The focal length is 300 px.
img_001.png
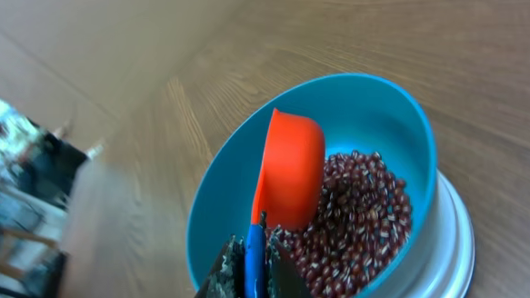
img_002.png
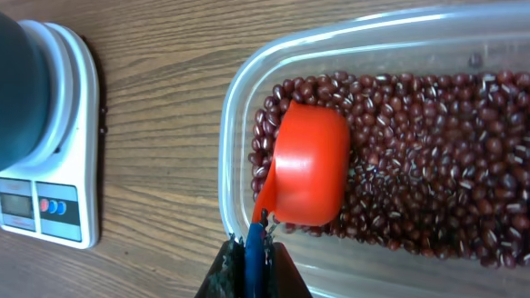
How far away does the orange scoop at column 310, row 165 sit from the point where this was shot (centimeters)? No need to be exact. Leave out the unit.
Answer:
14
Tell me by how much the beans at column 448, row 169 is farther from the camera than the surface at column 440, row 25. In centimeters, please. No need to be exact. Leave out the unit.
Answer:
3
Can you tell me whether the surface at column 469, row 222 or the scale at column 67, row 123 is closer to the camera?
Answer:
surface at column 469, row 222
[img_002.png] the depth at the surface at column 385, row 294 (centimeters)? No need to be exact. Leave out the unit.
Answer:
18
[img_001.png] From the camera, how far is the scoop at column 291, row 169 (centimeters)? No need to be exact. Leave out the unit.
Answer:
14
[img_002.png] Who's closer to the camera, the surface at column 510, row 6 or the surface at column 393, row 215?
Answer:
surface at column 510, row 6
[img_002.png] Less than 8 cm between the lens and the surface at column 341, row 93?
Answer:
no
